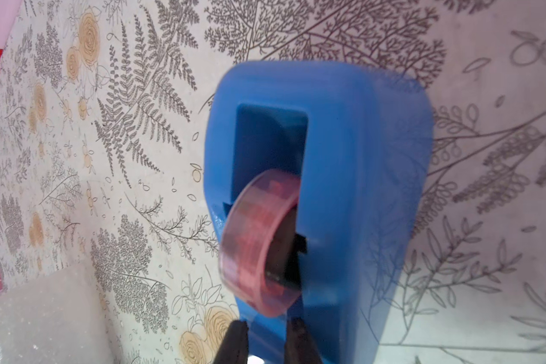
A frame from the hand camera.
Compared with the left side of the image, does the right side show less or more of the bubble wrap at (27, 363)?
less
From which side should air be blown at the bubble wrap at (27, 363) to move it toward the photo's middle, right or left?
left
